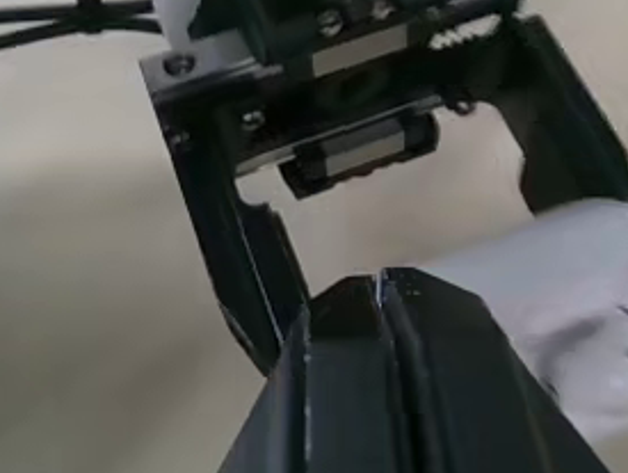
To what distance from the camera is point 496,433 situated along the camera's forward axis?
0.217ft

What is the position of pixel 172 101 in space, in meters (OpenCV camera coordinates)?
(-0.026, -0.025, 0.166)

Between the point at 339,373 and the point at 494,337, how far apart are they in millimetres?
15

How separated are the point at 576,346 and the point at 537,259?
0.017m

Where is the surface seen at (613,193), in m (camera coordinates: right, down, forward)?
(0.057, -0.008, 0.171)

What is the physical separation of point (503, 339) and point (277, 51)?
3.88 inches

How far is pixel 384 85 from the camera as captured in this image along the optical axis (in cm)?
18.9

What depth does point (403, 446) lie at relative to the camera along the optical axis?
6.6 centimetres

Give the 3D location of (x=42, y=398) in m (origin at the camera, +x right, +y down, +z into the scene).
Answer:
(-0.074, 0.044, 0.246)

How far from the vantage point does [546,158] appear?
187 millimetres

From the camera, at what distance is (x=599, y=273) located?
15.4cm

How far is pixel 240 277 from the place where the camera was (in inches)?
6.45

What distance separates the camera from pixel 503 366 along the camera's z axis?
7.3 cm

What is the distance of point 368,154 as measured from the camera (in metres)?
0.199

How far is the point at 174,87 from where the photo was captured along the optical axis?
6.50 inches
